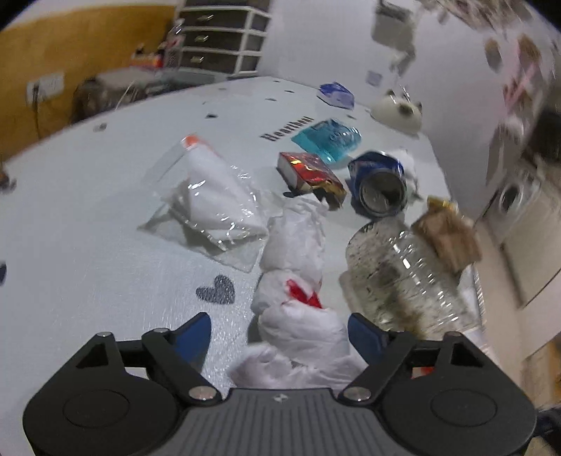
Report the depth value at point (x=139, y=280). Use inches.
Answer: 6.8 inches
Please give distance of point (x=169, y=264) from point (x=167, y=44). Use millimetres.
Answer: 1016 millimetres
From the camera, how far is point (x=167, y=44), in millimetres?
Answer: 684 millimetres
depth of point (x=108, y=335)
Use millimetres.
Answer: 83 millimetres
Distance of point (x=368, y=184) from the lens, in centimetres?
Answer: 28.2 centimetres
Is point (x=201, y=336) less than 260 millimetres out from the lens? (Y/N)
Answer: Y
